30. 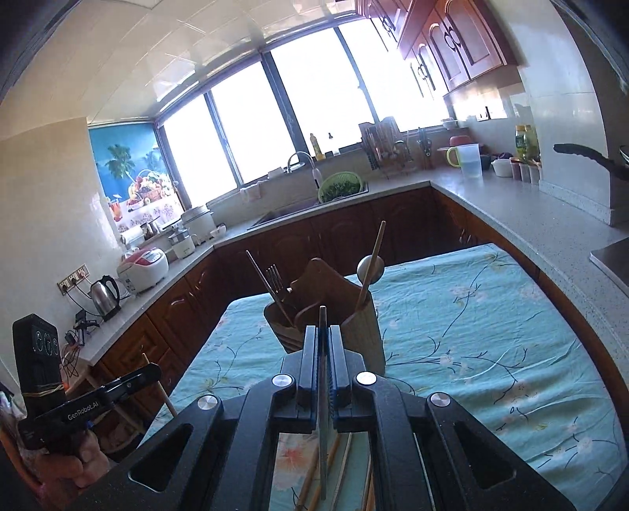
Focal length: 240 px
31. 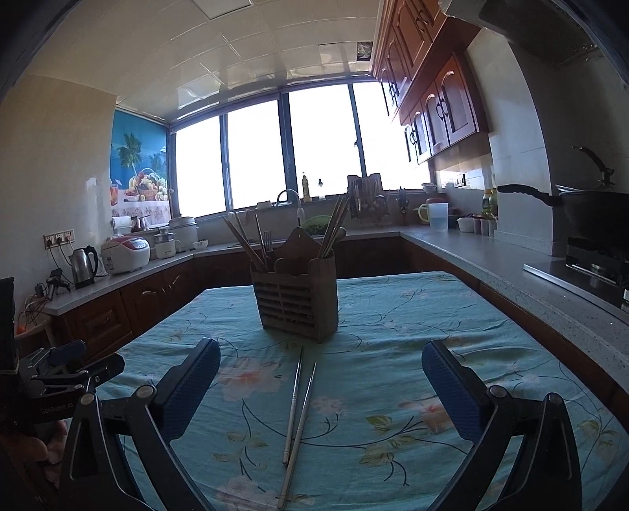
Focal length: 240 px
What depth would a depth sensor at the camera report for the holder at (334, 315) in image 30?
1.0 feet.
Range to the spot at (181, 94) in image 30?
I'd say 5.2 feet.
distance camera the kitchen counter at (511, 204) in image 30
Depth: 1.6 feet.
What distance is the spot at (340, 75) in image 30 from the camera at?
Looks like 5.2 feet.
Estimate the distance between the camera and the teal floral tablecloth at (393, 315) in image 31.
It's about 1.4 feet away.
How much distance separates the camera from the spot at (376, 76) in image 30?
Somewhere near 5.0 feet.
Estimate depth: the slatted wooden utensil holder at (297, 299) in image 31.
That's 1.2 feet.
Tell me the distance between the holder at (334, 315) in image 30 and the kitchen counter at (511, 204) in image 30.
Estimated: 2.0 feet.
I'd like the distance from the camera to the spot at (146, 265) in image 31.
Estimated at 4.0 feet.
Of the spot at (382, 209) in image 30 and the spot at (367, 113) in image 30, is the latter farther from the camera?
yes
